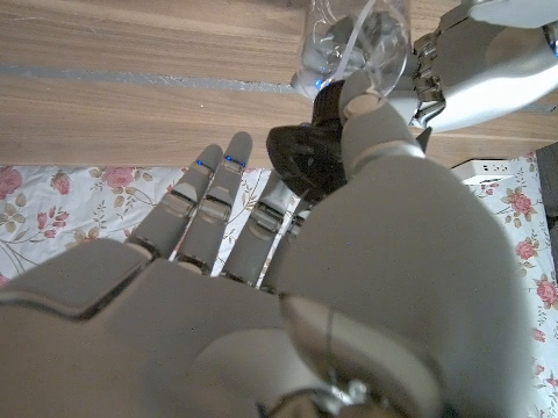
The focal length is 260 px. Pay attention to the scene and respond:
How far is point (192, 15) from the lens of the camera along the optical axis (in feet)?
0.85

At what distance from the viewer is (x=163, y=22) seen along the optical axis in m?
0.26

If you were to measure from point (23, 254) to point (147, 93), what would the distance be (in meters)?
0.39

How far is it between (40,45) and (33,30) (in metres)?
0.02

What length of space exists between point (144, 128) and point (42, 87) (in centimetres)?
13.4

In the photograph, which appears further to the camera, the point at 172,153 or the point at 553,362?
the point at 553,362

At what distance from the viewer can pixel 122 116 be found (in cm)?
37.7

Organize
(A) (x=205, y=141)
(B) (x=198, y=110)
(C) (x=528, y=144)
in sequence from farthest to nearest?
1. (C) (x=528, y=144)
2. (A) (x=205, y=141)
3. (B) (x=198, y=110)

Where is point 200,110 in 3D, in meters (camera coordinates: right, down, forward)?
(-0.123, -0.140, 0.394)

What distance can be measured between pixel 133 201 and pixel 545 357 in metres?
1.16

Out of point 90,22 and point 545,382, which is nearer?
point 90,22

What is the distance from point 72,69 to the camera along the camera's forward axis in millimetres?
288

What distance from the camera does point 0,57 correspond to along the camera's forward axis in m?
0.26

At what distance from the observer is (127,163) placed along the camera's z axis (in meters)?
0.51

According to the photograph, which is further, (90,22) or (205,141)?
(205,141)

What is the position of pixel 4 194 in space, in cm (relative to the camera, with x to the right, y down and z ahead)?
(-53.4, -2.6, 45.3)

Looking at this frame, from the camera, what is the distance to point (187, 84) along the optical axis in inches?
13.41

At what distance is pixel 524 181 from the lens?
0.87 m

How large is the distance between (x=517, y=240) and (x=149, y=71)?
1.04 m

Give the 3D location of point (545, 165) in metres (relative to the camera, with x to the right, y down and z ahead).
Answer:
(1.575, -0.235, 1.719)

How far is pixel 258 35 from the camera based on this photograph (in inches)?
11.54

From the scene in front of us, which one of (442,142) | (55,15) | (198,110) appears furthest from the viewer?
(442,142)

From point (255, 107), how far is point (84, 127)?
0.27 m
